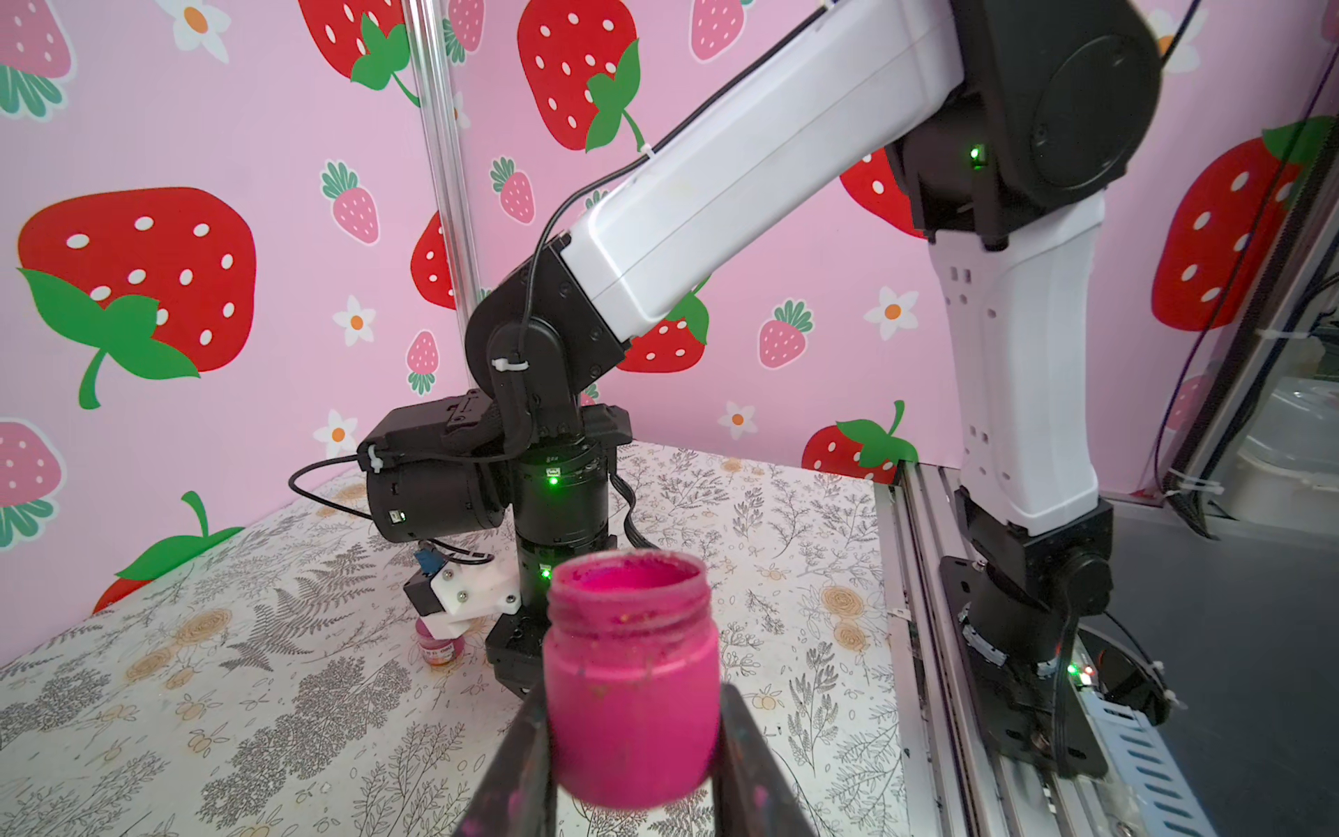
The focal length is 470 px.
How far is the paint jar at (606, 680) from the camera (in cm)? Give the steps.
True size ≈ 2.8 cm
Opposite edges: (545, 683), (720, 675)
Apparent size = √((720 − 545)² + (683 − 675)²) = 175 px
Distance = focal length × true size ÷ apparent size = 470 × 2.8 ÷ 175 = 7.5 cm
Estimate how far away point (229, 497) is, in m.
0.527
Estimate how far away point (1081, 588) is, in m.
0.312
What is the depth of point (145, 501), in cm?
46.0
